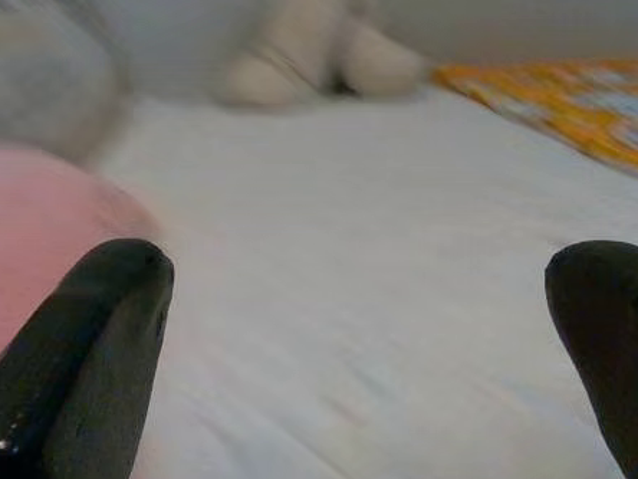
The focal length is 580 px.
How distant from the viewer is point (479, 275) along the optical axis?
0.554 meters

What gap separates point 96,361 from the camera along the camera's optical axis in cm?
6.9

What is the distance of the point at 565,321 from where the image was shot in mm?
102

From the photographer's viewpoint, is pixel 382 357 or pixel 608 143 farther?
pixel 608 143

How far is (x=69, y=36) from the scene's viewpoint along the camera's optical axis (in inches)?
38.73

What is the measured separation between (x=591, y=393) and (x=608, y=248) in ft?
0.077

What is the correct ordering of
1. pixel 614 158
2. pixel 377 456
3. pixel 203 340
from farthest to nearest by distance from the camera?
1. pixel 614 158
2. pixel 203 340
3. pixel 377 456

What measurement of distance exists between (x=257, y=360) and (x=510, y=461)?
0.609 feet

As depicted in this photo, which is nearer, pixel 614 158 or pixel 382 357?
pixel 382 357

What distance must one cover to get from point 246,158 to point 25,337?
853 millimetres

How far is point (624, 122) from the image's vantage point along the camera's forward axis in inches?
39.66

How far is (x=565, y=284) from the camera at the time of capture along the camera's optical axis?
10.0 cm

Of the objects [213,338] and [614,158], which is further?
[614,158]

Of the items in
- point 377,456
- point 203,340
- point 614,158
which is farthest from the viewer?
point 614,158

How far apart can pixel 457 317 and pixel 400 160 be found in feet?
1.430

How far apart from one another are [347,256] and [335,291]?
7.3 centimetres

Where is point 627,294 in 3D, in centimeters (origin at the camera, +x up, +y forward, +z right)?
(-0.8, 8.2, 4.3)

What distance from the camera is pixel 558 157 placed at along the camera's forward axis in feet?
2.846

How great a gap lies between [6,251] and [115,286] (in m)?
0.314

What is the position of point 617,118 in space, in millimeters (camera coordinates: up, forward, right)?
(216, 1031, 532)

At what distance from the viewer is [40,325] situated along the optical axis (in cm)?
7.1

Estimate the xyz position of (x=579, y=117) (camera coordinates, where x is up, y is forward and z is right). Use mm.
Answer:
(222, 1050, 474)

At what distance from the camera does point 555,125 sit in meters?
1.005
